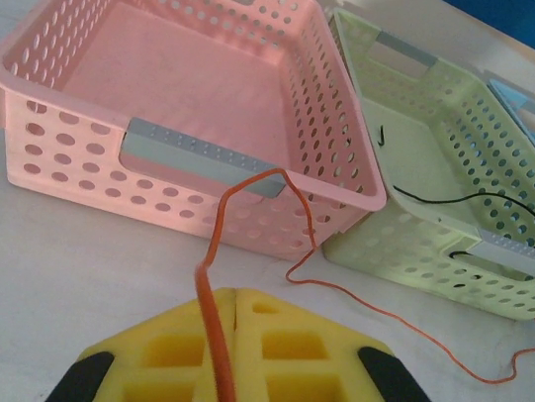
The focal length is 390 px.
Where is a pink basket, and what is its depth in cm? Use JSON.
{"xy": [157, 31], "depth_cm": 39.8}
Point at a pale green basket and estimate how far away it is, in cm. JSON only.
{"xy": [454, 145], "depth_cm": 46.1}
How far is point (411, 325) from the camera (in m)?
0.27
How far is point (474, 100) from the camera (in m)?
0.46
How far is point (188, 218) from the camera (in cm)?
23.1
